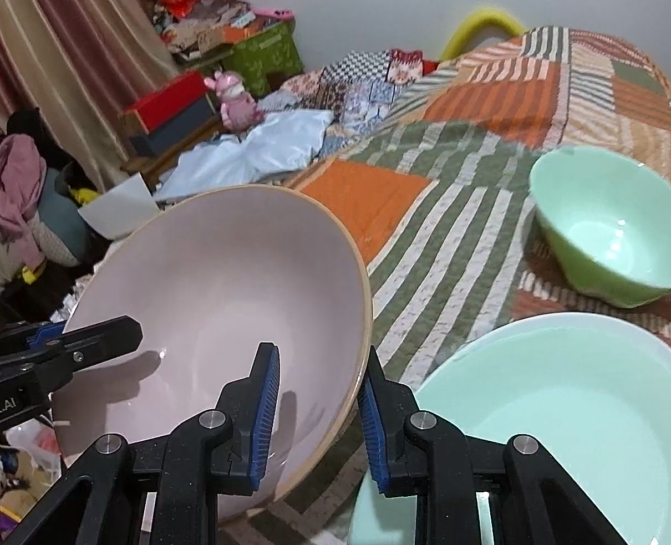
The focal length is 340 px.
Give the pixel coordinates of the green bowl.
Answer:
(616, 227)

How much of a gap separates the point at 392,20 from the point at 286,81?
0.677 meters

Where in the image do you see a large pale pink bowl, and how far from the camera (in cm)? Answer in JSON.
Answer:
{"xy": [222, 304], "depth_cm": 17.5}

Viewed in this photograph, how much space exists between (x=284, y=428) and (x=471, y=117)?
388mm

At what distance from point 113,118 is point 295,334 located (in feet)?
5.417

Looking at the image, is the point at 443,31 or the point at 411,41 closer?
the point at 443,31

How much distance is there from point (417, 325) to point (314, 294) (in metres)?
0.084

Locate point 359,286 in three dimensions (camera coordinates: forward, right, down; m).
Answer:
(0.117, 0.008, 0.005)

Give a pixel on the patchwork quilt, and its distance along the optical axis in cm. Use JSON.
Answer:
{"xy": [461, 171], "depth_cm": 30.3}

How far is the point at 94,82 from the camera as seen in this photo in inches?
43.15

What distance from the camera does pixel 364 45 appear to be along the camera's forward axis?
1429 millimetres

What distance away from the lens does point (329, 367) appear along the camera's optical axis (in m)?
0.129

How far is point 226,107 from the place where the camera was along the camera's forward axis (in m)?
0.920

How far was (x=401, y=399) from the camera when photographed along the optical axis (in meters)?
0.087

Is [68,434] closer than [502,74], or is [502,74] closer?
[68,434]

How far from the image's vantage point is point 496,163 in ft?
0.986

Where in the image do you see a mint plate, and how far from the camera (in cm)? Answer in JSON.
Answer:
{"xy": [572, 437], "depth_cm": 12.5}

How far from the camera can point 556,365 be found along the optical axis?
0.143 m

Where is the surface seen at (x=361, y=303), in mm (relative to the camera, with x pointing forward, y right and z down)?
(113, 9, 10)

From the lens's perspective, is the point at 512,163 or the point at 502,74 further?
the point at 502,74

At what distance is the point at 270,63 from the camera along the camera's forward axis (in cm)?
138.8
